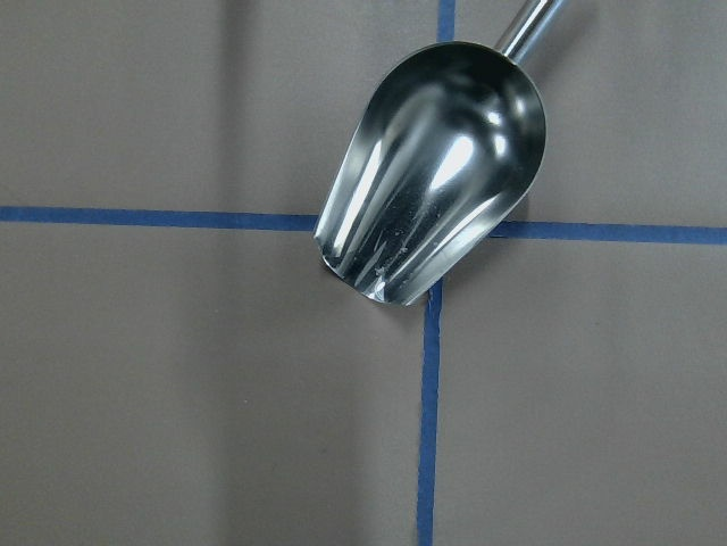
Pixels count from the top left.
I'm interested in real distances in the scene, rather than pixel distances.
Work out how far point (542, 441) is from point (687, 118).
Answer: 0.207 metres
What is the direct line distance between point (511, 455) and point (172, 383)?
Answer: 0.212 metres
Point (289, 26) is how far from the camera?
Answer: 0.325 metres
